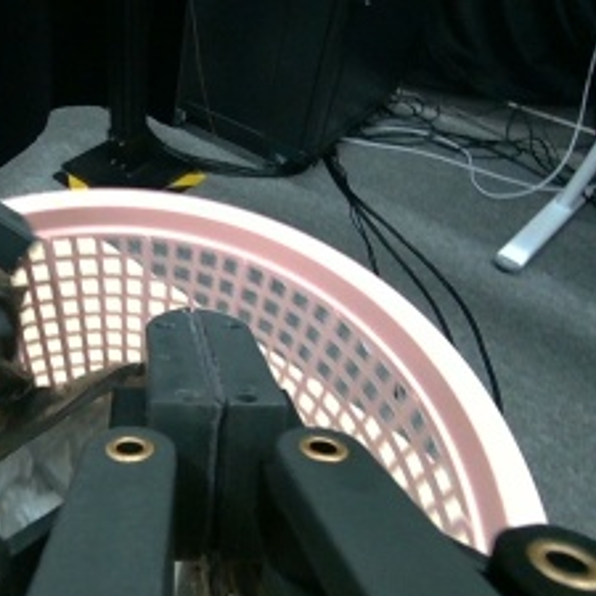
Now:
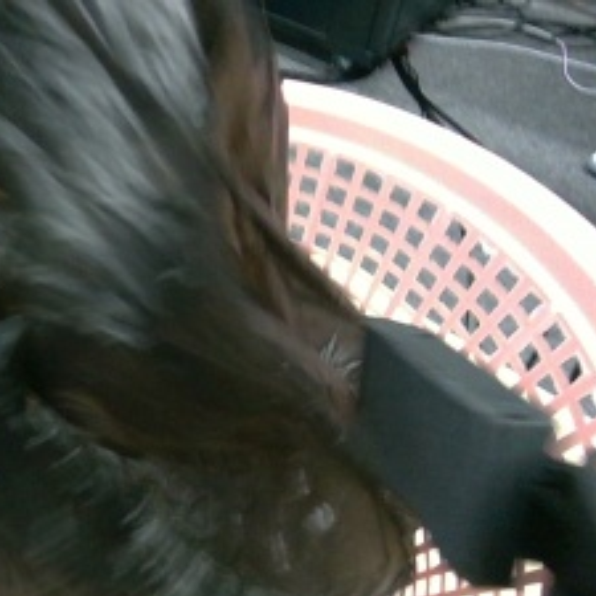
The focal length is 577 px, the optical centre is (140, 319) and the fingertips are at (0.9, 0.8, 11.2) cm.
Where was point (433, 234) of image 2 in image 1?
[326, 332]
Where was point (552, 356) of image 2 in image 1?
[417, 439]
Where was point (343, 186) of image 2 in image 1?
[253, 289]
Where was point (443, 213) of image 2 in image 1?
[332, 315]
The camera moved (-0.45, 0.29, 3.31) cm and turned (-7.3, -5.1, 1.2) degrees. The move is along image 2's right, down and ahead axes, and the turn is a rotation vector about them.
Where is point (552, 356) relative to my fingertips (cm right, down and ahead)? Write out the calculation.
Same point in image 1: (417, 439)
Lens distortion: small
Corrected for the turn = (417, 439) rotated by (7.3, 5.1, -1.2) degrees = (479, 361)
Disparity in x = 479 − 552 = -73 px
Pixels from centre = 479 − 140 = 339 px
Depth = (focal length × move right − pixels from centre × move ahead) ÷ disparity = (577 × (-0.45) − 339 × 3.31) ÷ (-73) = (-259.65 − 1122.09) ÷ (-73) = -1381.74 ÷ (-73) = 18.9 cm
Right of the camera = (x − centre x) × depth ÷ focal length = (552 − 140) × 18.9 ÷ 577 = 13.5 cm
Down from the camera = (y − centre y) × depth ÷ focal length = (356 − 319) × 18.9 ÷ 577 = 1.2 cm
Offset = (right, down, depth) − fingertips = (13.5, 1.2, 18.9) − (0.9, 0.8, 11.2) = (12.6, 0.4, 7.7) cm
Would closing now pinch that exact spot? no
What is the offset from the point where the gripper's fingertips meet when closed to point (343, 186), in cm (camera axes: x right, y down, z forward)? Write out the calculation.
Same point in image 1: (253, 289)
Lens distortion: small
Corrected for the turn = (253, 289) rotated by (7.3, 5.1, -1.2) degrees = (308, 210)
Disparity in x = 308 − 343 = -35 px
Pixels from centre = 308 − 140 = 168 px
Depth = (focal length × move right − pixels from centre × move ahead) ÷ disparity = (577 × (-0.45) − 168 × 3.31) ÷ (-35) = (-259.65 − 556.08) ÷ (-35) = -815.73 ÷ (-35) = 23.3 cm
Right of the camera = (x − centre x) × depth ÷ focal length = (343 − 140) × 23.3 ÷ 577 = 8.2 cm
Down from the camera = (y − centre y) × depth ÷ focal length = (186 − 319) × 23.3 ÷ 577 = -5.4 cm
Offset = (right, down, depth) − fingertips = (8.2, -5.4, 23.3) − (0.9, 0.8, 11.2) = (7.3, -6.2, 12.1) cm
Would closing now pinch that exact spot? no
